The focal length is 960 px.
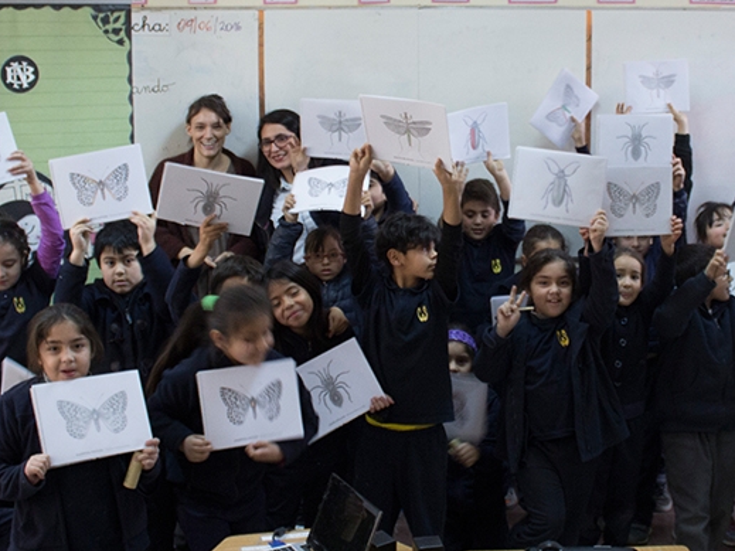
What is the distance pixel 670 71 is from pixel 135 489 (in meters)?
3.33

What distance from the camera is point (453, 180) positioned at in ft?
9.95

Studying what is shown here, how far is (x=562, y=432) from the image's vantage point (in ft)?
10.4

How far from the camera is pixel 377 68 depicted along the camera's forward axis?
4.72 m

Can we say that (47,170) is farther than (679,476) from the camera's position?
Yes

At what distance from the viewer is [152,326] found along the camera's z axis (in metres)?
3.50

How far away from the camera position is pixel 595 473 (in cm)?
337

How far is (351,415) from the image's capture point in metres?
3.08

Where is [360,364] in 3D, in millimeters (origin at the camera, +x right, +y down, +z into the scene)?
(-22, 287, 3067)

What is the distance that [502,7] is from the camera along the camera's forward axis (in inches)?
186

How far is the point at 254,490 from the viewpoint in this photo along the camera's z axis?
2965 mm

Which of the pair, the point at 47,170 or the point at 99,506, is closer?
the point at 99,506

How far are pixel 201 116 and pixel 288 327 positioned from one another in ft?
5.13

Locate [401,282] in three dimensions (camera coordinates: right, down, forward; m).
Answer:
(0.11, 0.02, 3.21)

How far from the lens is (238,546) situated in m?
2.59

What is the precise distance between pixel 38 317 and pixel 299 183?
122cm

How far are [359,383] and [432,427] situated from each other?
12.5 inches

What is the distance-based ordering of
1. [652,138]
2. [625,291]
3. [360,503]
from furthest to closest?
[652,138] → [625,291] → [360,503]

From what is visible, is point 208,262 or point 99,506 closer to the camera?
point 99,506

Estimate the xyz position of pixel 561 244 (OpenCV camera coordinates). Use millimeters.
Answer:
(821, -132, 4024)

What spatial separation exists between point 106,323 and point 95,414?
2.93ft

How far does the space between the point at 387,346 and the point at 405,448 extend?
34 centimetres

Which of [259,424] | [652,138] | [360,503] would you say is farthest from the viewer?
[652,138]
